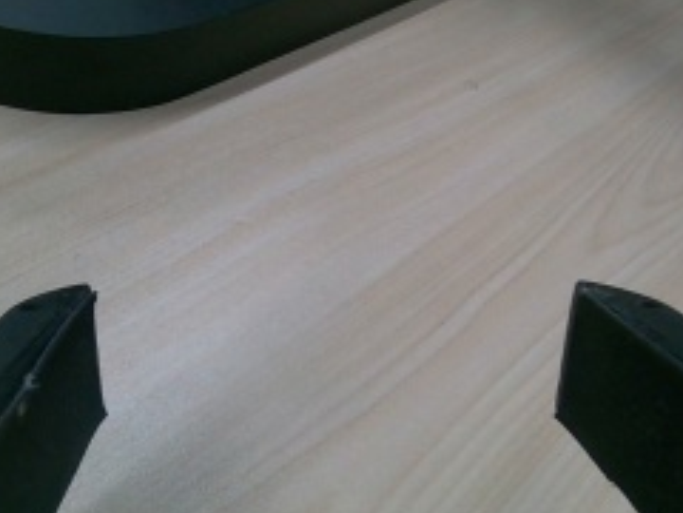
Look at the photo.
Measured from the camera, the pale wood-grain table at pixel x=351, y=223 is 0.20 metres away.
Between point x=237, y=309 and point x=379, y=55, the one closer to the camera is point x=237, y=309.
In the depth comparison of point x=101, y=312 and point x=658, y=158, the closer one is point x=101, y=312.
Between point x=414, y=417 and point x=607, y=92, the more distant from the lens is point x=607, y=92.
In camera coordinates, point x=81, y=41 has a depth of 0.17 metres.
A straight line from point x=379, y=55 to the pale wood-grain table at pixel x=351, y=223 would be 0.09 metres long.
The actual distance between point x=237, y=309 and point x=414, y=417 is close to 0.06 metres.
